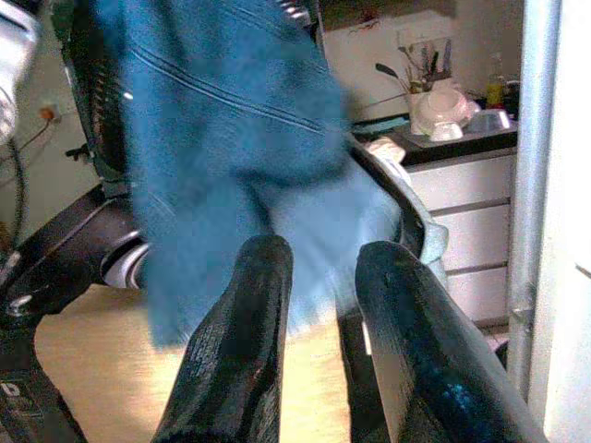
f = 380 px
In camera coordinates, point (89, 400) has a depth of 44.5 cm.
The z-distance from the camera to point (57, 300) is 47.0 cm.
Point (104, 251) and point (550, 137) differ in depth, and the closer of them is point (550, 137).
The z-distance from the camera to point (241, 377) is 5.6 cm.
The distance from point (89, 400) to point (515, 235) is 50.8 cm.
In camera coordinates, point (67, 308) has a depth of 45.0 cm.
